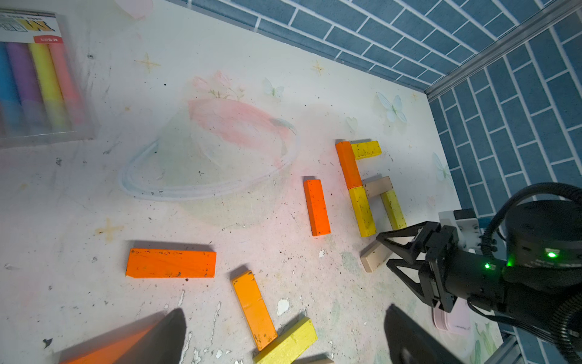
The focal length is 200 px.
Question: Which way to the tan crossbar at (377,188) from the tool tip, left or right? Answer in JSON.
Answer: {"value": "right"}

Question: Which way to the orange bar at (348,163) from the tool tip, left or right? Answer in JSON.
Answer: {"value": "right"}

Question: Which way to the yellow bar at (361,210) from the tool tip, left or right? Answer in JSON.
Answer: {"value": "right"}

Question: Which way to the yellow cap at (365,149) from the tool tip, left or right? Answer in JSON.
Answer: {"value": "right"}

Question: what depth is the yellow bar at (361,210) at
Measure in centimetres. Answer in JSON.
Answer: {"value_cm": 38.2}

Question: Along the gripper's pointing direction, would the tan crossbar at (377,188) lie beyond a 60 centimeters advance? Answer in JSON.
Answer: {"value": false}

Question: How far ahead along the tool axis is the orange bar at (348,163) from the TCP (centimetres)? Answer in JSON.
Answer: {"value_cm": 31.3}

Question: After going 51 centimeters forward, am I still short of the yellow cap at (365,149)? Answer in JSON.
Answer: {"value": false}

